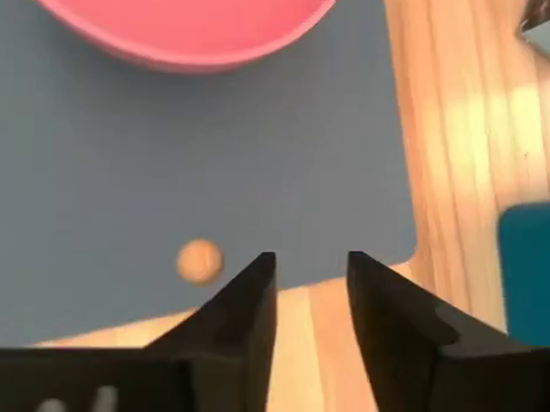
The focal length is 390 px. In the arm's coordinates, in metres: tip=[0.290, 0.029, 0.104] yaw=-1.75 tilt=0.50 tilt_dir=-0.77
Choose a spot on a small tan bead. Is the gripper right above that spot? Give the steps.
Small tan bead: at (199, 259)
Going straight down, the gripper lands at: (237, 241)
Offset right in the picture ~ -0.022 m
Offset up in the picture ~ -0.010 m
Picture right, in the arm's axes = (cos(yaw), sin(yaw)) = (cos(-1.75), sin(-1.75)) = (-0.178, -0.984)
Picture up, in the arm's axes = (-sin(yaw), cos(yaw)) = (0.984, -0.178)
Move = offset right * picture right + offset up * picture up = -0.022 * (-0.178, -0.984) + (-0.010) * (0.984, -0.178) = (-0.006, 0.023) m
Goal = tip + move = (0.290, 0.029) + (-0.006, 0.023) = (0.284, 0.052) m
Distance to move = sqrt((-0.006)**2 + 0.023**2) = 0.024 m
Lined up (within 0.02 m)? 0.024 >= 0.02, so no
